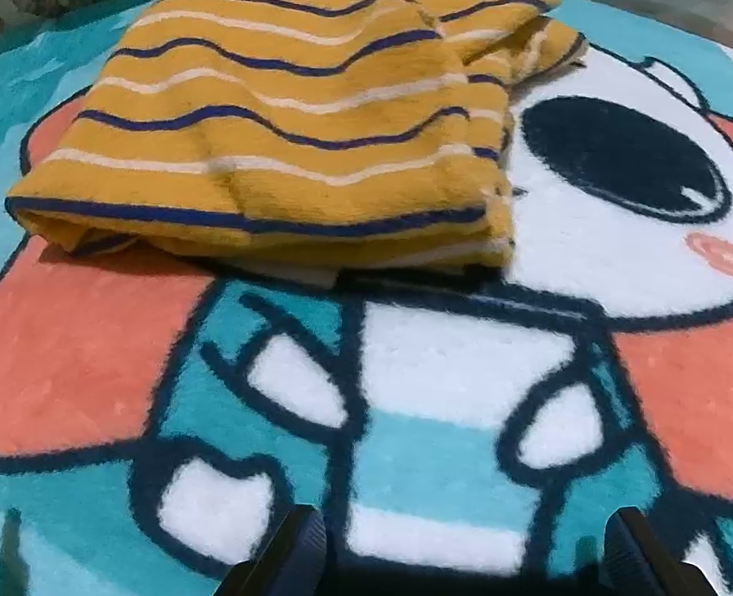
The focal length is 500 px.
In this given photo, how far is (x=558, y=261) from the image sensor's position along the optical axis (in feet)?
0.597

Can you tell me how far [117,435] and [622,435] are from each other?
0.563 feet

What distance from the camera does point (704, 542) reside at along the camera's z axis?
0.385 feet

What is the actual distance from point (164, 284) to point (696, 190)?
0.244 meters

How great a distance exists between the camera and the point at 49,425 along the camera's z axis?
6.31 inches

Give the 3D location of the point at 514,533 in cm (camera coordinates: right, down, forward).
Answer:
(4.1, 6.7, 12.8)

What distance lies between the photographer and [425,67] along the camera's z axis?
16.8cm

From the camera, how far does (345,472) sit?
0.144 meters

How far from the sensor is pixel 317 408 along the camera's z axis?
0.513ft

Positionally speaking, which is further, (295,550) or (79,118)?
(79,118)

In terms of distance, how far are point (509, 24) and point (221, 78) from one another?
12.6 centimetres

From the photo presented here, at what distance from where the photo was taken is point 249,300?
18.2 cm

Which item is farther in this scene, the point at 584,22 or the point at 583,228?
the point at 584,22

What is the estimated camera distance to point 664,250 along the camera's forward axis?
0.602ft

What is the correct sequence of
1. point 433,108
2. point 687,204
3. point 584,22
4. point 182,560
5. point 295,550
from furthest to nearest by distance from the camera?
point 584,22, point 687,204, point 433,108, point 182,560, point 295,550

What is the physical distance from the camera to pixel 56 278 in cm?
20.0

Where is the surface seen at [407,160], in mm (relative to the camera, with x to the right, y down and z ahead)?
(12, -44, 155)

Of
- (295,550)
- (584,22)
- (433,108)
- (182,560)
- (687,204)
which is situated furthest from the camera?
(584,22)

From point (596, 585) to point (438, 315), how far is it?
10.3 centimetres

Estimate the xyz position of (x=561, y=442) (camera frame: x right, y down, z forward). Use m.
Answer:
(0.060, 0.044, 0.143)

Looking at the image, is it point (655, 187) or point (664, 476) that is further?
point (655, 187)

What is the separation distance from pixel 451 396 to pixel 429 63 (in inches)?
4.64

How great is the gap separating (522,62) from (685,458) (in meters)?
0.198
